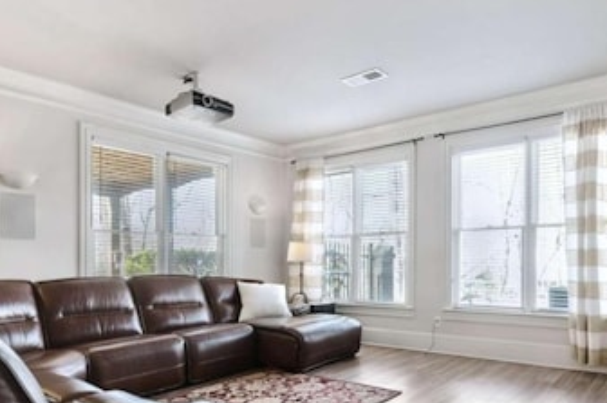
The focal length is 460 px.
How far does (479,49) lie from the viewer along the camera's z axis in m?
3.56

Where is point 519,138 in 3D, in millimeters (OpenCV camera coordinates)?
(2191, -608, 4573)

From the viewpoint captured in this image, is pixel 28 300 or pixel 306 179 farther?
pixel 306 179

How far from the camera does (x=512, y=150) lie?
4.66 m

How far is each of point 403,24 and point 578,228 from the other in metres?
2.35

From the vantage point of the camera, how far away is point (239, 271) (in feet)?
19.4

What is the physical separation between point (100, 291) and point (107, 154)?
5.14ft

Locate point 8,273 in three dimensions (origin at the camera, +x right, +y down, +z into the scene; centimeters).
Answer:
(-249, 66, 413)

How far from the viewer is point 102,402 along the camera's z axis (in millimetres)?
1906

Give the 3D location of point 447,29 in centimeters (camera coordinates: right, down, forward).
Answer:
(101, -115, 328)

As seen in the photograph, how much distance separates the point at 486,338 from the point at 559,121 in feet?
7.34

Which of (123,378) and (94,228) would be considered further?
(94,228)

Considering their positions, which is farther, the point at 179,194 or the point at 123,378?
the point at 179,194

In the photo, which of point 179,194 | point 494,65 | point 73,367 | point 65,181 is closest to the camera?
point 73,367

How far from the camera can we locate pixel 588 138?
13.0 ft

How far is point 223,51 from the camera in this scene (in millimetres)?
3766

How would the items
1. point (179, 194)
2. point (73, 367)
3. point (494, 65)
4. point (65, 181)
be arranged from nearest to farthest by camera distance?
point (73, 367) → point (494, 65) → point (65, 181) → point (179, 194)

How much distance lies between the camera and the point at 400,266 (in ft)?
17.7

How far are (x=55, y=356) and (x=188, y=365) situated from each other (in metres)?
0.99

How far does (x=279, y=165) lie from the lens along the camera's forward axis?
21.9 feet

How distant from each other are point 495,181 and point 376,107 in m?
1.48

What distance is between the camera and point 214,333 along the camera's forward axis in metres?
4.00

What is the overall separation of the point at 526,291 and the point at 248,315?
2847 mm
